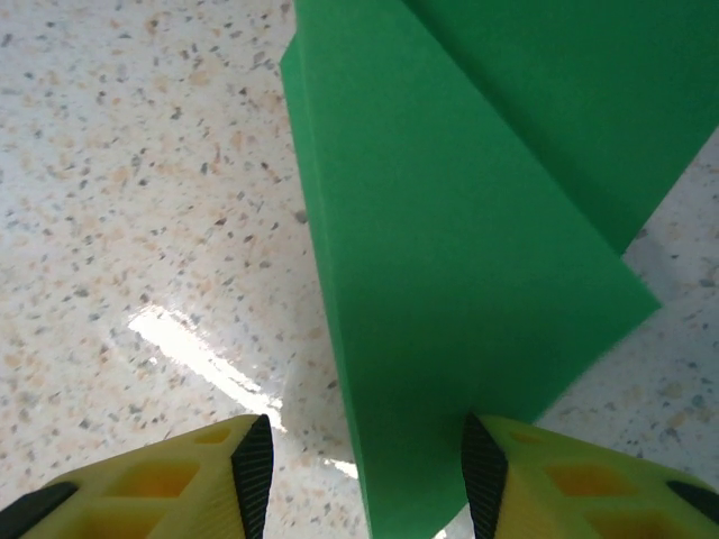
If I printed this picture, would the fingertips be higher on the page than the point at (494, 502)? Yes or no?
Yes.
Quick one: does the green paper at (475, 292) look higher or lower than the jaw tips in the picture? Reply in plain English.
The green paper at (475, 292) is higher in the picture.
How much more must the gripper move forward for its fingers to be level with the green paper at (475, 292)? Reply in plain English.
The green paper at (475, 292) lies ahead of the gripper tips, along the gripper axis, by 2.2 centimetres.
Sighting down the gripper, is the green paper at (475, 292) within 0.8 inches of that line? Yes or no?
No
